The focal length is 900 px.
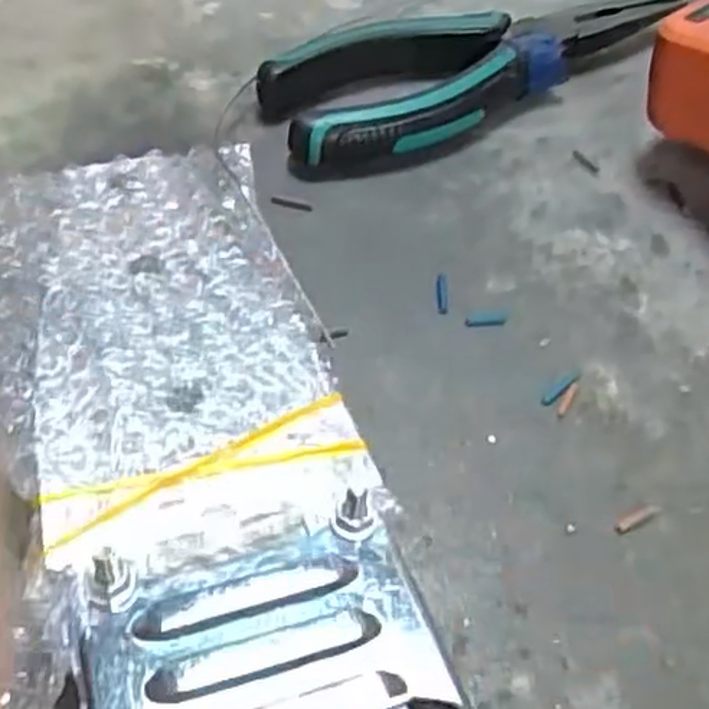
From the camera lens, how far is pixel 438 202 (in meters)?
0.273

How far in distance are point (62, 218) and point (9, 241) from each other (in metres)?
0.016

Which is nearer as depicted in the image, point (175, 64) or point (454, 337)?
point (454, 337)

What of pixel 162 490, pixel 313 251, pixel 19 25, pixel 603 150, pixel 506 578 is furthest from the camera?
pixel 19 25

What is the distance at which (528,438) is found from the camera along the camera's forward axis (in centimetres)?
22.2

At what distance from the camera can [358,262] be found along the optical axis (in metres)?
0.255

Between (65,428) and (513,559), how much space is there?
10.0 centimetres

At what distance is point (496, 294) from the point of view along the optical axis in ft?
0.819

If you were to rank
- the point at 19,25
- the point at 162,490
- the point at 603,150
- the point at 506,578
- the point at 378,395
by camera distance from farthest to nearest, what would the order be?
the point at 19,25, the point at 603,150, the point at 378,395, the point at 506,578, the point at 162,490

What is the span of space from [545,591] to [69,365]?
11.3 centimetres

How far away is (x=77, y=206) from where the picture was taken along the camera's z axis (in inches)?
9.14

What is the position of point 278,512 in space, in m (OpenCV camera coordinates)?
(-0.015, 0.030, 0.175)

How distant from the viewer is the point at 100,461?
0.179 m

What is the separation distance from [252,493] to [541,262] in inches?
4.87

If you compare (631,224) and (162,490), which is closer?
(162,490)

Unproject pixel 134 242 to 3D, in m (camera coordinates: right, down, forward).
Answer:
(-0.057, -0.029, 0.227)

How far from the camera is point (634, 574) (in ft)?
0.668

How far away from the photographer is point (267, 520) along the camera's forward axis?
0.570 feet

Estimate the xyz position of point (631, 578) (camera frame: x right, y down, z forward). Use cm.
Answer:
(5.9, 4.8, 20.3)

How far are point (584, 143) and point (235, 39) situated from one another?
0.428ft

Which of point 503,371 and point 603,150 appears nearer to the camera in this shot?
point 503,371

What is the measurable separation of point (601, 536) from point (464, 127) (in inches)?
5.44

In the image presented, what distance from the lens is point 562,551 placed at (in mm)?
205
